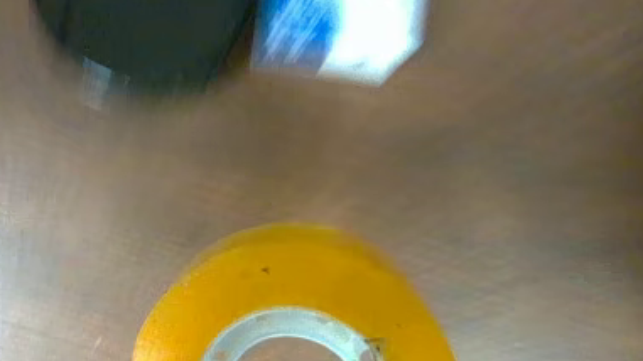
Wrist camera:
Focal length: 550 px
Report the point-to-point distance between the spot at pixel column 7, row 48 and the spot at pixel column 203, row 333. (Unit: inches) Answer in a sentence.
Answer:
The real-world distance between the spot at pixel column 7, row 48 and the spot at pixel column 203, row 333 is approximately 3.9 inches.
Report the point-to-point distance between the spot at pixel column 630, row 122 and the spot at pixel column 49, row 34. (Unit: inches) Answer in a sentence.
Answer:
The real-world distance between the spot at pixel column 630, row 122 and the spot at pixel column 49, row 34 is approximately 5.4 inches.
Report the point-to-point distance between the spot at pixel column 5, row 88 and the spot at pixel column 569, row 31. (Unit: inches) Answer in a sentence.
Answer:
The real-world distance between the spot at pixel column 5, row 88 and the spot at pixel column 569, row 31 is approximately 5.5 inches.
